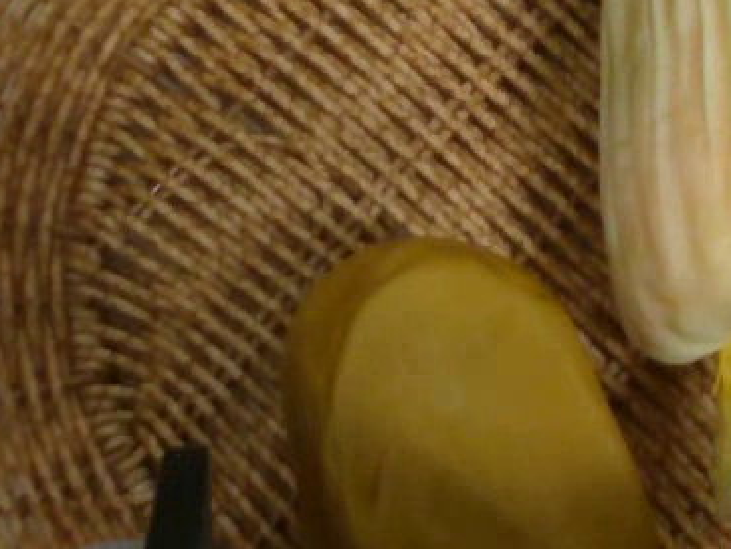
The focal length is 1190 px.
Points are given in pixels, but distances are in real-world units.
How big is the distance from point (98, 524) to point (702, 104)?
0.135 metres

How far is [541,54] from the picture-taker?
248mm

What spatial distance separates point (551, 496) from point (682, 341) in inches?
1.54

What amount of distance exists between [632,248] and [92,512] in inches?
4.51

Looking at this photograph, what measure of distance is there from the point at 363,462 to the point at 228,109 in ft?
0.280

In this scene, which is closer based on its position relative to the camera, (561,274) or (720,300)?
(720,300)

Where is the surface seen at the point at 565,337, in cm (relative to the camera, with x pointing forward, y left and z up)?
(20.7, -3.4, -1.1)

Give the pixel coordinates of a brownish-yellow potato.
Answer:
(474, 464)

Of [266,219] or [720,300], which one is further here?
[266,219]

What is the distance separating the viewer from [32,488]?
231mm

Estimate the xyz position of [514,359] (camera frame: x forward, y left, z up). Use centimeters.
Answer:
(20.4, -2.5, -1.4)

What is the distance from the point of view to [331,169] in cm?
24.5

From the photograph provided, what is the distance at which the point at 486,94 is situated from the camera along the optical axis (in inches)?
9.70

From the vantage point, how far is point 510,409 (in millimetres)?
201

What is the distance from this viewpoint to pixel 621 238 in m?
0.218

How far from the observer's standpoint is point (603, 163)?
22.5 centimetres

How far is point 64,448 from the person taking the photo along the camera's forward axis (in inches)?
9.24
